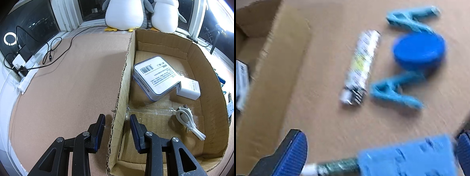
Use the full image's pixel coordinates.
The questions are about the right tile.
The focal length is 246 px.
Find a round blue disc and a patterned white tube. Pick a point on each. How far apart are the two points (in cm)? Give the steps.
Round blue disc: at (420, 51), depth ≈ 21.4 cm
Patterned white tube: at (361, 66), depth ≈ 24.7 cm
Offset in the image plane ≈ 5.5 cm
Depth offset = 24.7 - 21.4 = 3.3 cm
Straight-line distance = sqrt(offset in the image plane^2 + depth offset^2) = sqrt(5.5^2 + 3.3^2) = 6.4 cm
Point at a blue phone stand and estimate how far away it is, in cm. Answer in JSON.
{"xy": [408, 169], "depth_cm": 17.6}
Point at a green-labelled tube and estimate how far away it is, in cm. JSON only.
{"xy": [333, 169], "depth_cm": 20.3}
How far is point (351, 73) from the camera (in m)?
0.25
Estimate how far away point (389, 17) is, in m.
0.26
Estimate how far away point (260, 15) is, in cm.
31.3
